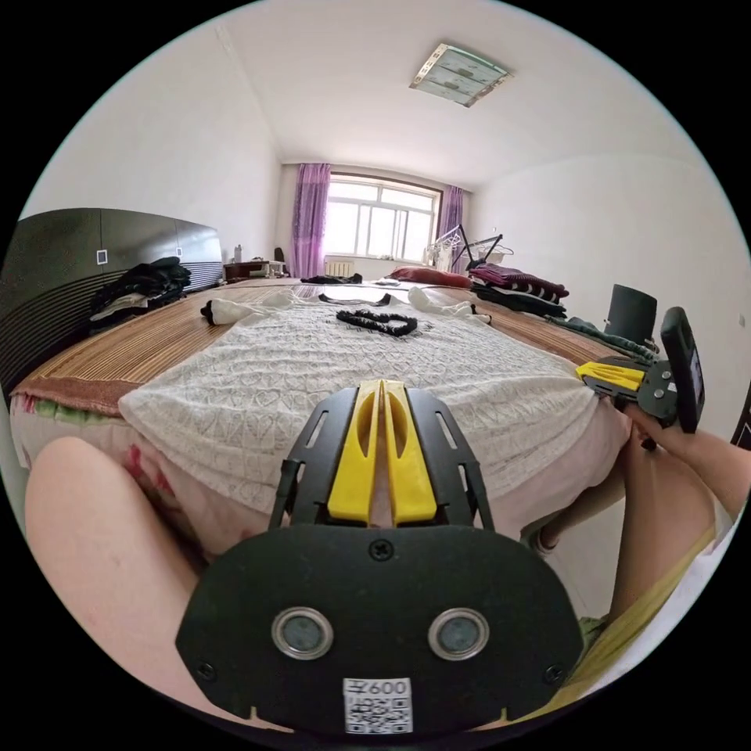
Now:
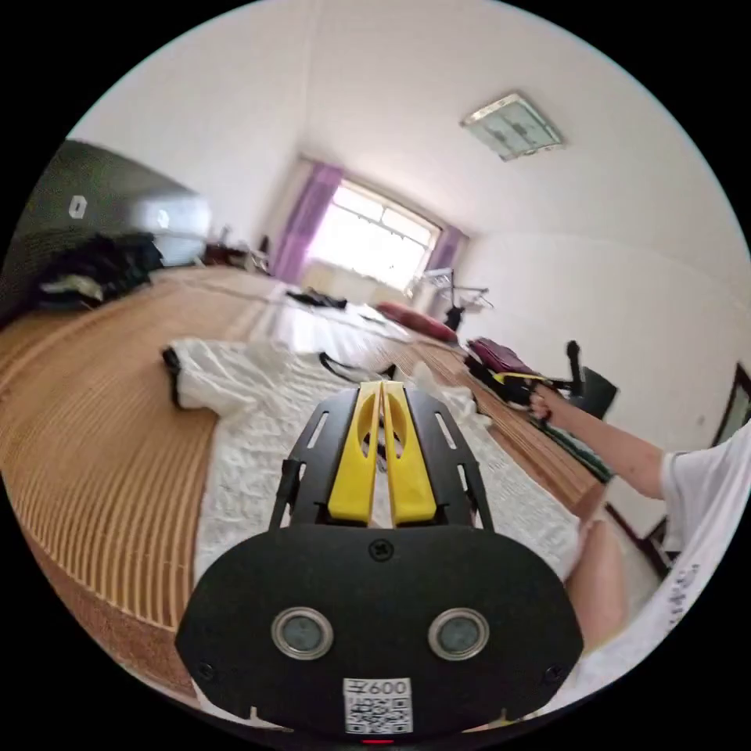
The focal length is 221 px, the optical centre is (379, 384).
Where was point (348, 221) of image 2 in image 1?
[350, 212]
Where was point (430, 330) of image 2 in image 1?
[445, 280]
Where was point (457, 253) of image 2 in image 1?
[463, 210]
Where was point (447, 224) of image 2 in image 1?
[444, 185]
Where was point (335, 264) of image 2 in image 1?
[349, 254]
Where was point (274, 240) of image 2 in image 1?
[287, 248]
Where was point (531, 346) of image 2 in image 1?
[559, 279]
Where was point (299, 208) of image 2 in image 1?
[299, 213]
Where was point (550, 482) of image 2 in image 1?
[569, 356]
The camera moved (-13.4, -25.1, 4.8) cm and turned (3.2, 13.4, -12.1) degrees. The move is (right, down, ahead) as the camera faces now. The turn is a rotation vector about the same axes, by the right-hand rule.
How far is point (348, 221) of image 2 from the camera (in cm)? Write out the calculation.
Same point in image 1: (350, 212)
Lens distortion: too large to triangulate
Depth by eye: about 403.1 cm
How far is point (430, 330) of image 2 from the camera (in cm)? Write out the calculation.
Same point in image 1: (445, 280)
Lens distortion: too large to triangulate
Depth by eye: about 201.3 cm
